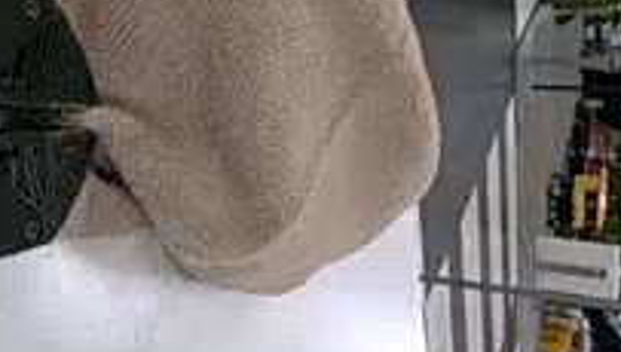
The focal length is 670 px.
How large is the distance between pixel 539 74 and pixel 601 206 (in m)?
2.669

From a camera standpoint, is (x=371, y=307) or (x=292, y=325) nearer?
(x=292, y=325)

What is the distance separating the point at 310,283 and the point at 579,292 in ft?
25.084

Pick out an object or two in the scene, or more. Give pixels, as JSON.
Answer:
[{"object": "towel", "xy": [261, 32]}]

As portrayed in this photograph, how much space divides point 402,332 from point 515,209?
654.8 centimetres

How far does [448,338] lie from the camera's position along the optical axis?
4416 millimetres

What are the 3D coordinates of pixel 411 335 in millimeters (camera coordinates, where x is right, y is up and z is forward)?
(94, -146, 627)

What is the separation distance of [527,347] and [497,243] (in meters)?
2.444

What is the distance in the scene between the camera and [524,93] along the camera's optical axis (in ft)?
21.835

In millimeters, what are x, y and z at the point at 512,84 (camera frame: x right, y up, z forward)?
(1989, 907, 6448)

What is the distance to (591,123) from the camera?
12769mm

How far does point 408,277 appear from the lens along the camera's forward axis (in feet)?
1.996

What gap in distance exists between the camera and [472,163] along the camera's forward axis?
4860 millimetres

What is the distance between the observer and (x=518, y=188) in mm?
6876

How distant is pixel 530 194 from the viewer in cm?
783.6

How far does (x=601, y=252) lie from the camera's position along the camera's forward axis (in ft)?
23.910
